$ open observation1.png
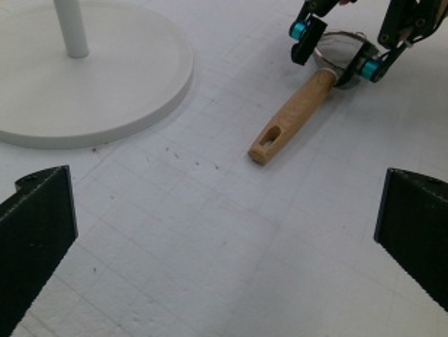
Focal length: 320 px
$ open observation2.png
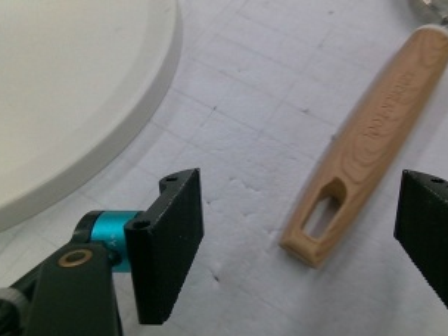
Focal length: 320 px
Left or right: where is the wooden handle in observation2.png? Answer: Right.
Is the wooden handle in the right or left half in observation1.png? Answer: Right.
